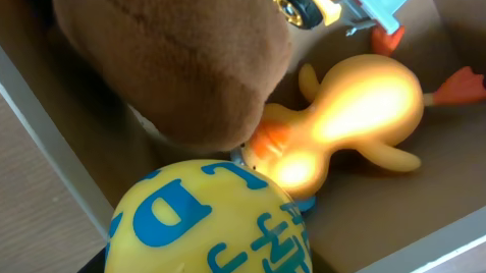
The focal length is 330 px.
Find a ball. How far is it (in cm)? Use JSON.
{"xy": [208, 259], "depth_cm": 6.0}
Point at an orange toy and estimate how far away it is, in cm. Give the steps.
Position in the image: (362, 115)
Opposite edges: (241, 150), (482, 84)
Span in the image = √((482 − 241)² + (150 − 84)²) = 250 px
Actual span ≈ 11.9 cm
Depth = focal length × actual span / span in the image = 330 × 11.9 / 250 = 15.7 cm
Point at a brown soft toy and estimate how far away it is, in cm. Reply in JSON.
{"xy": [170, 18], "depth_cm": 10.8}
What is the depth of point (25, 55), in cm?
12.3
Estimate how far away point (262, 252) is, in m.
0.062
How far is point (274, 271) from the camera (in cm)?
6.1
